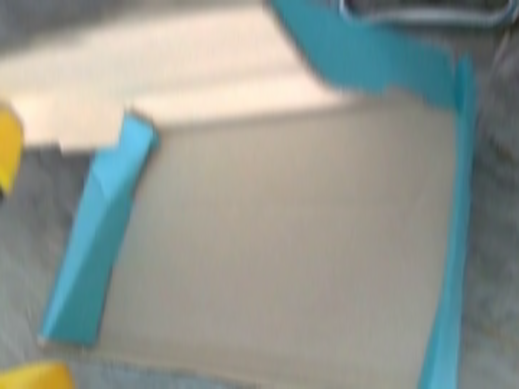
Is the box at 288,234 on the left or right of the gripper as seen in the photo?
left
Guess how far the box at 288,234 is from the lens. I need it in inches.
10.4
